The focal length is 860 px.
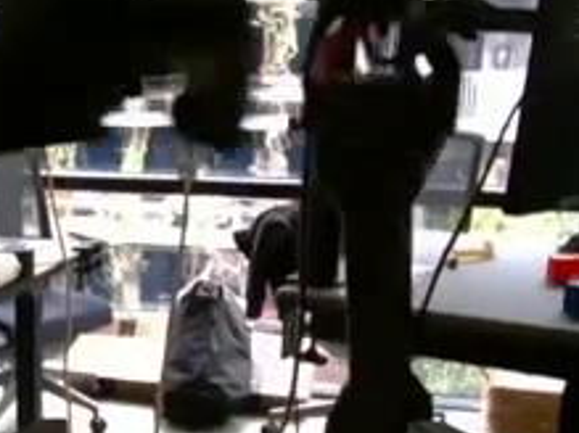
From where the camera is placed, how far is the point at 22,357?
2.35 m

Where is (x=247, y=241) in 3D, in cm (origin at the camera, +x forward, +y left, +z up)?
(317.7, 16.7, -9.5)

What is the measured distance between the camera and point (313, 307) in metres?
1.10

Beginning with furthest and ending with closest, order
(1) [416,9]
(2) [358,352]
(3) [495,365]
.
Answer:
(3) [495,365]
(2) [358,352]
(1) [416,9]

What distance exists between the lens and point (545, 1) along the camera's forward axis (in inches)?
34.80

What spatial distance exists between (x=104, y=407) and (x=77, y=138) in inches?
123.80

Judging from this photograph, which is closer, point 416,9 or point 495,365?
point 416,9

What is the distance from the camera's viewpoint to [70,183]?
3.49 metres

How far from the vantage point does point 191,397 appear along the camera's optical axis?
3163 millimetres

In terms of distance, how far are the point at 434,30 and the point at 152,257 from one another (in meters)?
3.06

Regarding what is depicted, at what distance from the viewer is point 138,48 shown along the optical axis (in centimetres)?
23.8

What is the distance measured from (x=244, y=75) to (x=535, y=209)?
74.4 centimetres

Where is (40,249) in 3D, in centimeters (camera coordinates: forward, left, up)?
(240.6, 72.0, -9.2)

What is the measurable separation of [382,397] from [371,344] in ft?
0.15

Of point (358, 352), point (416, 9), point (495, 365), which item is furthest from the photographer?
point (495, 365)

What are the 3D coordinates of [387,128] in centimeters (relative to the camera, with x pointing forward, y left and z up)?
(54.8, -5.6, 5.2)

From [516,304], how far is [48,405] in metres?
2.34

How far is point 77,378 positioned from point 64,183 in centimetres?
81.5

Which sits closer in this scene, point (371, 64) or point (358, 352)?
point (371, 64)

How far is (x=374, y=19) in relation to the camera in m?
0.54

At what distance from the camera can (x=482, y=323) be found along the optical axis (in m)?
0.99

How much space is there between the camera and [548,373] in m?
0.96
